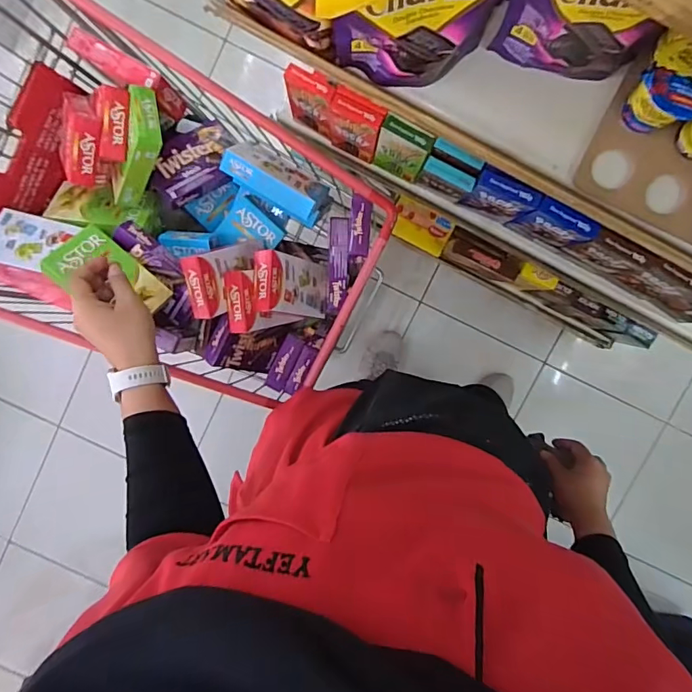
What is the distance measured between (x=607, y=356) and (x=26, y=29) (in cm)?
139.2

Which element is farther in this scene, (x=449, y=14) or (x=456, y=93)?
(x=456, y=93)

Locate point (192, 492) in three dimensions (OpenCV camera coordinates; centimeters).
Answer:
(-16.2, 15.5, 50.7)

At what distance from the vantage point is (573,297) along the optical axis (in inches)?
41.04

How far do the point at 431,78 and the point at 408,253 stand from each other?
0.772 metres

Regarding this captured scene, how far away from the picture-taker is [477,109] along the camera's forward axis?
0.515 metres

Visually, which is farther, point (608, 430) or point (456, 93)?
point (608, 430)

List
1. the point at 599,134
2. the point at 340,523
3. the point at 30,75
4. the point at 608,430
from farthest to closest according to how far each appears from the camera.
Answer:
1. the point at 608,430
2. the point at 30,75
3. the point at 599,134
4. the point at 340,523

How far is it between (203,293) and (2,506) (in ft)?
4.187

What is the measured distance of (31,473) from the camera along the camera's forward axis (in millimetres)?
1409

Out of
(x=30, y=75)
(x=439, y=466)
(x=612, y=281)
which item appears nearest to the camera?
(x=439, y=466)

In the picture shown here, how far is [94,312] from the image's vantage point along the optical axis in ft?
1.646

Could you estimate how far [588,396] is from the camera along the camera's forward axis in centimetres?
133.1

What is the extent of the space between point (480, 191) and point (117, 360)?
0.540 m

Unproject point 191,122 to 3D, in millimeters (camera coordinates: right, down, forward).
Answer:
(-252, -364, 780)

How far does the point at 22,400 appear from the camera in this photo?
137.3 cm

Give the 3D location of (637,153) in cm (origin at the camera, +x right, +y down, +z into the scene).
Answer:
(30.1, -19.9, 49.4)

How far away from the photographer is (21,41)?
0.598m

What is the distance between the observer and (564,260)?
32.64 inches

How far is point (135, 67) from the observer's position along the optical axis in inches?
24.95

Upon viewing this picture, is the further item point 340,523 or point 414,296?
point 414,296

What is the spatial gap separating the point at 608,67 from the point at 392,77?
0.212m

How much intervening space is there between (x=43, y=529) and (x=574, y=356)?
63.35 inches
